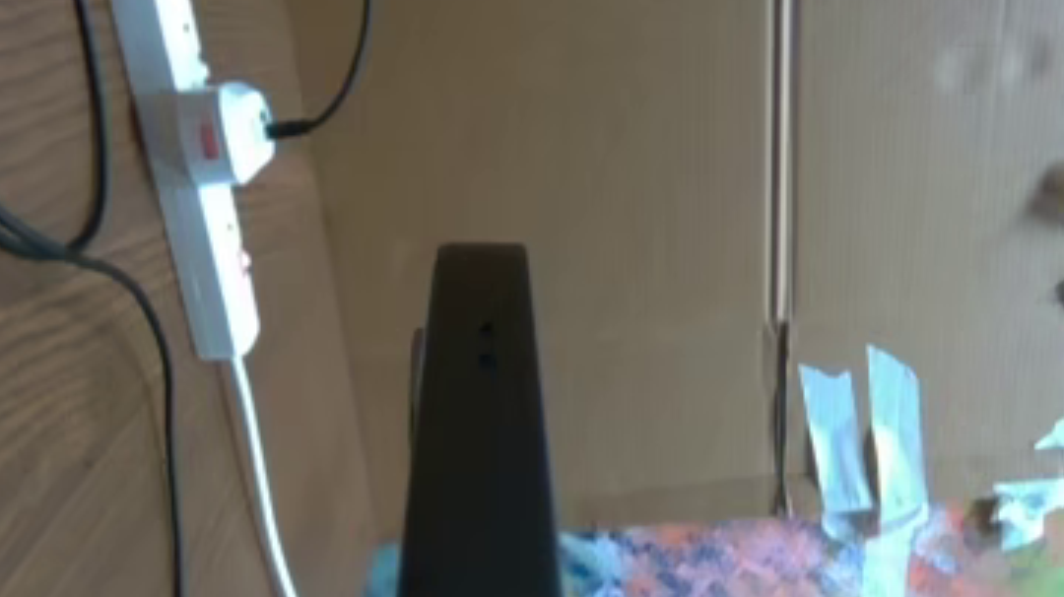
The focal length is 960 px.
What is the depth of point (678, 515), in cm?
106.4
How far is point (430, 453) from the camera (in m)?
0.089
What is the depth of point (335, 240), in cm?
95.3
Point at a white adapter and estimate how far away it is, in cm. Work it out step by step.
Pixel: (199, 122)
Opposite edges: (151, 176), (272, 146)
Apparent size = √((272 − 151)² + (176 − 146)²) = 125 px
True size ≈ 6.6 cm
Depth = focal length × true size / apparent size = 960 × 6.6 / 125 = 50.7 cm
